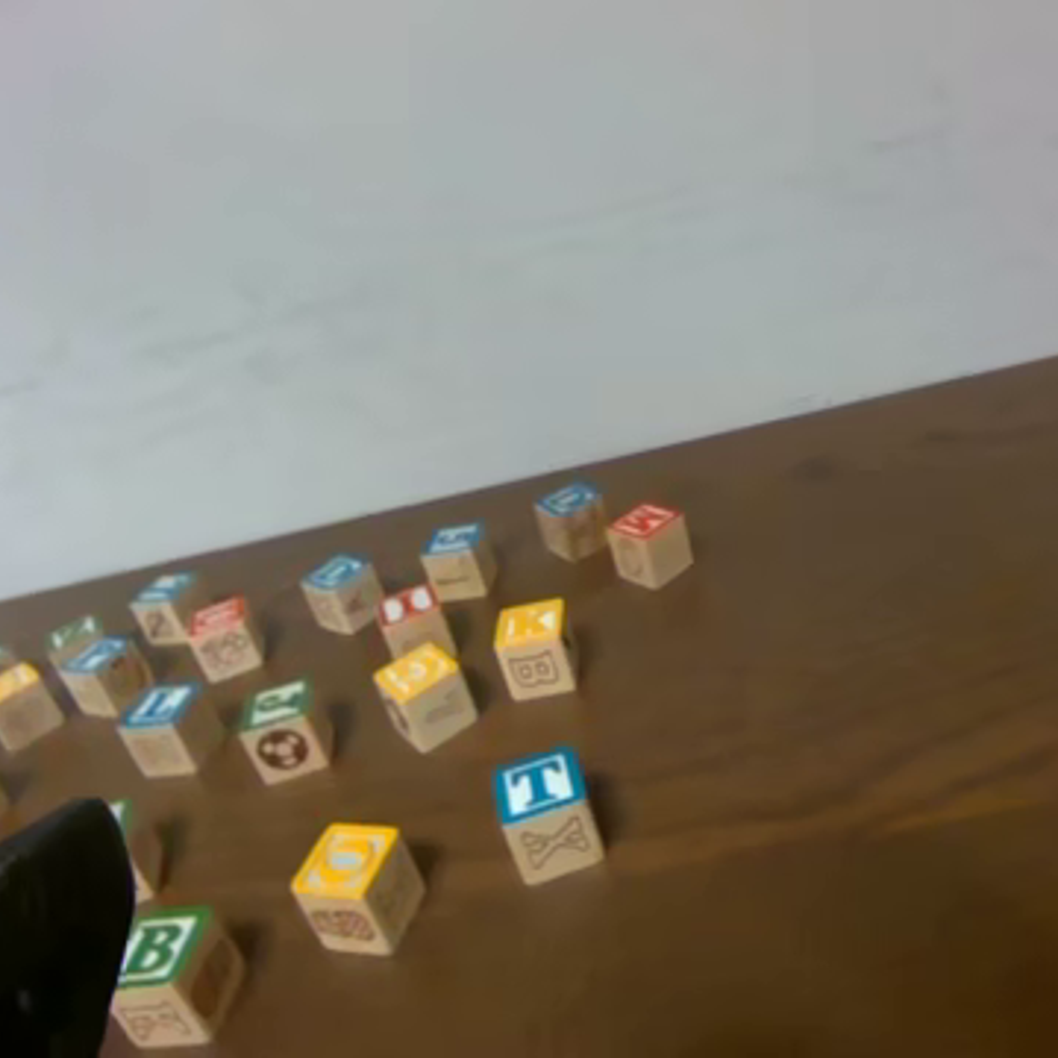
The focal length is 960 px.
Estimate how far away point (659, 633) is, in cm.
44.7
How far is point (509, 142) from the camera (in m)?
0.543
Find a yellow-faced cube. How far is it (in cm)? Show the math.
Location: (357, 886)
Endpoints: (295, 884), (421, 893)
Apparent span = √((421 − 295)² + (893 − 884)²) = 126 px
True span ≈ 4.3 cm
Distance from the camera = focal length × true span ÷ apparent span = 960 × 4.3 ÷ 126 = 32.8 cm
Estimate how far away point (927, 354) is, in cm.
60.1
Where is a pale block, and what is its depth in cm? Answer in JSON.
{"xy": [180, 968], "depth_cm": 29.9}
